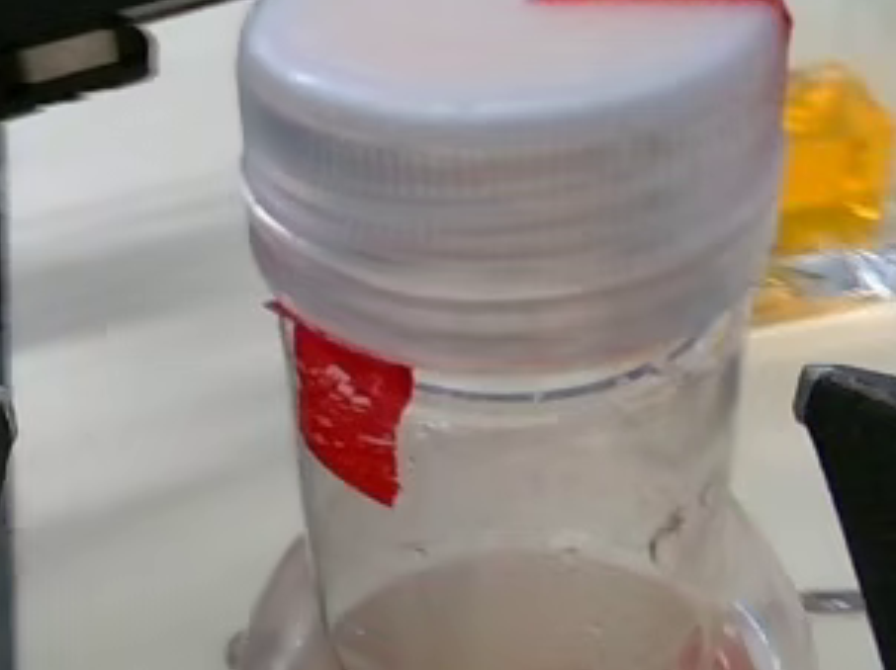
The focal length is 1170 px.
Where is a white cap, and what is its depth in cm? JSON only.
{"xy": [496, 176], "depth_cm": 6.6}
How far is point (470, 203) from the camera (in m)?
0.067
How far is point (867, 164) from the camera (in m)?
0.334
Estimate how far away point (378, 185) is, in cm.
7.0
